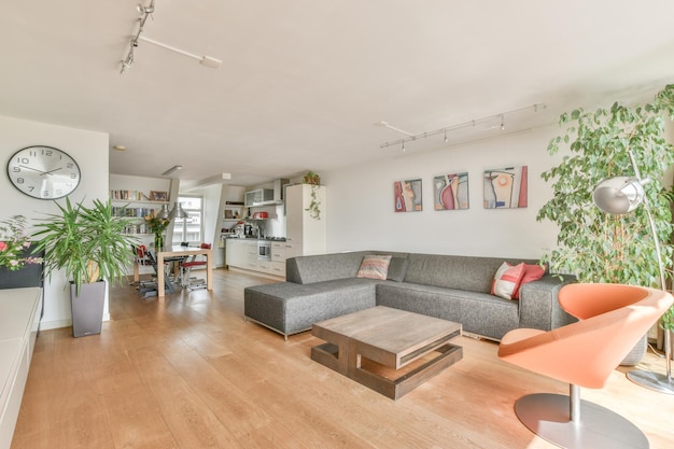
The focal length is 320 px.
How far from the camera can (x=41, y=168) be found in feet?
11.3

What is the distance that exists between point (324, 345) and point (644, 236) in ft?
8.94

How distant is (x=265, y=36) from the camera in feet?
6.31

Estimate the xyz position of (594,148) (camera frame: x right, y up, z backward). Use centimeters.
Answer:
(202, 60, -250)

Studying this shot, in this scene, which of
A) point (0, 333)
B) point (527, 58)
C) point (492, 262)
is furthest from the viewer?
point (492, 262)

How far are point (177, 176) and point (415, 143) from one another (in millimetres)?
5355

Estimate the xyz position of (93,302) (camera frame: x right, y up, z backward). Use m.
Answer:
(-2.55, -0.81, -3.33)

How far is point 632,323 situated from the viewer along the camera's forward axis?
1435 millimetres

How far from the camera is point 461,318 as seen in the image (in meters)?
3.27

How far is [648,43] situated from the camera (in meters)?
2.01

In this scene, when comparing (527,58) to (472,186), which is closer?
(527,58)

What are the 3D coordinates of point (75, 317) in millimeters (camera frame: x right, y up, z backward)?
(-2655, -942, -3240)

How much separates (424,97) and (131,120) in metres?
2.99

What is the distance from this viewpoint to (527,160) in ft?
12.5

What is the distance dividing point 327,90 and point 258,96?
0.62 m

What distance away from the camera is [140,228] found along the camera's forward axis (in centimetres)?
761

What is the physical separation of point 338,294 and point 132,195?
6135 millimetres

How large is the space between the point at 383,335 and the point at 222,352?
4.92ft

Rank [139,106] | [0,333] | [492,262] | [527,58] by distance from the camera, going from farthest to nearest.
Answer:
[492,262]
[139,106]
[527,58]
[0,333]

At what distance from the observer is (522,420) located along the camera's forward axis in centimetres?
185

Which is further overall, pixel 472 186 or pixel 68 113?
pixel 472 186

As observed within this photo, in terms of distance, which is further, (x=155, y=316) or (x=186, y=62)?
(x=155, y=316)

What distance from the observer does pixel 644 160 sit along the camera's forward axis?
235 cm
